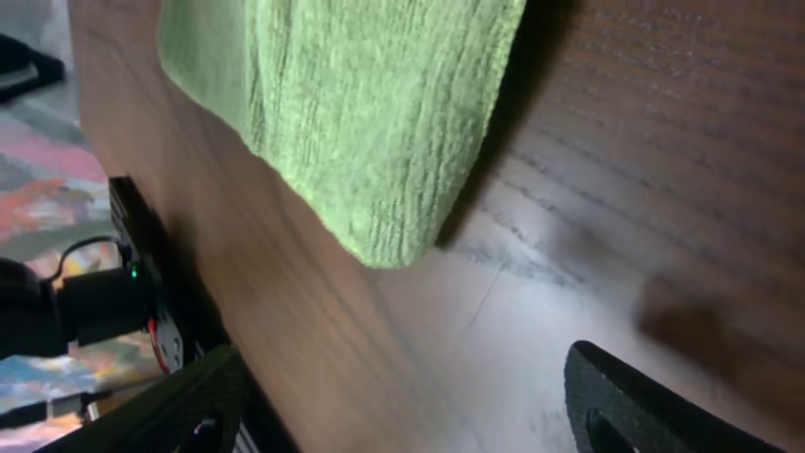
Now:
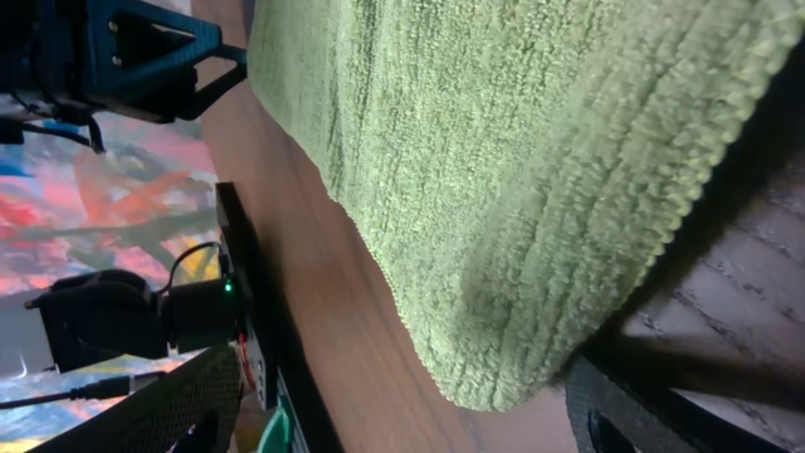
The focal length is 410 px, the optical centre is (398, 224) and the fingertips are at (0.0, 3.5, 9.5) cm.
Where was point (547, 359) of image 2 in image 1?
[435, 203]
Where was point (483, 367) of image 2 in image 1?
[392, 220]
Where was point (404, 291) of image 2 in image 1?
[327, 202]
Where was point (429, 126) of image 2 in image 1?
[342, 70]
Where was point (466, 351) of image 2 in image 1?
[379, 213]
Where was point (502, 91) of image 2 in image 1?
[396, 33]
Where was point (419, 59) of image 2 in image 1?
[332, 18]
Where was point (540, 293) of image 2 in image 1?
[426, 148]
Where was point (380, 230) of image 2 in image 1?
[302, 166]
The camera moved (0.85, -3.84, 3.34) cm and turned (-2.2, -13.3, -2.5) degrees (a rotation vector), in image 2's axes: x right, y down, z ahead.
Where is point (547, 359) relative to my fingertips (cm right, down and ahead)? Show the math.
Match in image 1: (435, 203)
Lens distortion: small
Corrected for the turn = (435, 203) rotated by (2.2, 13.3, 2.5) degrees = (536, 190)
Parallax in y = 190 - 359 = -169 px
Pixels from centre = 190 - 224 = -34 px
Depth = (focal length · move down - pixels from centre · move ahead) / parallax = (410 · (-3.84) - (-34) · 3.34) / (-169) = (-1574.4 - (-113.56)) / (-169) = -1460.84 / (-169) = 8.6 cm
Right of the camera = (x - centre x) · depth / focal length = (547 - 398) · 8.6 / 410 = 3.1 cm
Down from the camera = (y - centre y) · depth / focal length = (359 - 224) · 8.6 / 410 = 2.8 cm
From the fingertips = (right, down, depth) - fingertips = (3.1, 2.8, 8.6) - (0.0, 3.5, 9.5) = (3.1, -0.7, -0.9) cm
If I closed now, would that point be between the fingertips? maybe
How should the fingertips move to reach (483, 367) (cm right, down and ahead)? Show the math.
Match in image 1: (392, 220)
Lens distortion: small
Corrected for the turn = (392, 220) rotated by (2.2, 13.3, 2.5) degrees = (489, 206)
Parallax in y = 206 - 367 = -161 px
Pixels from centre = 206 - 224 = -18 px
Depth = (focal length · move down - pixels from centre · move ahead) / parallax = (410 · (-3.84) - (-18) · 3.34) / (-161) = (-1574.4 - (-60.12)) / (-161) = -1514.28 / (-161) = 9.4 cm
Right of the camera = (x - centre x) · depth / focal length = (483 - 398) · 9.4 / 410 = 1.9 cm
Down from the camera = (y - centre y) · depth / focal length = (367 - 224) · 9.4 / 410 = 3.3 cm
From the fingertips = (right, down, depth) - fingertips = (1.9, 3.3, 9.4) - (0.0, 3.5, 9.5) = (1.9, -0.2, -0.1) cm
If I closed now, would that point be between the fingertips? yes
